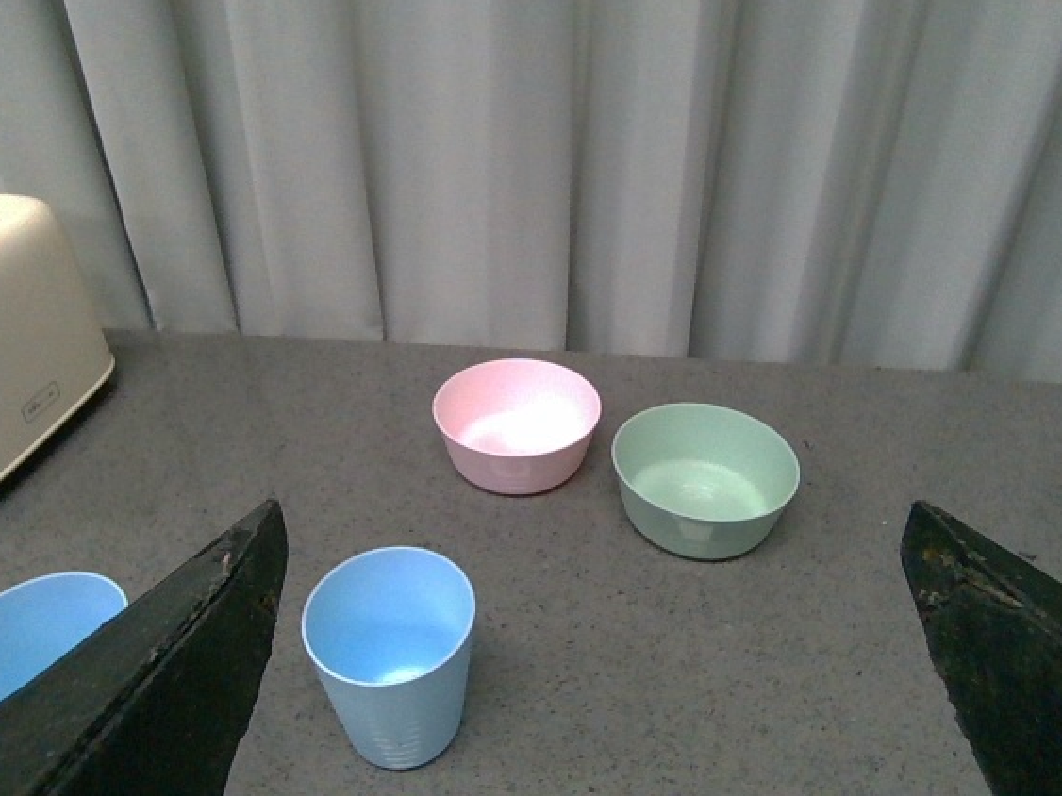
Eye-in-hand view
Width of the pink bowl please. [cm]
11.3 cm.
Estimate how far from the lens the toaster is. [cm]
51.9 cm.
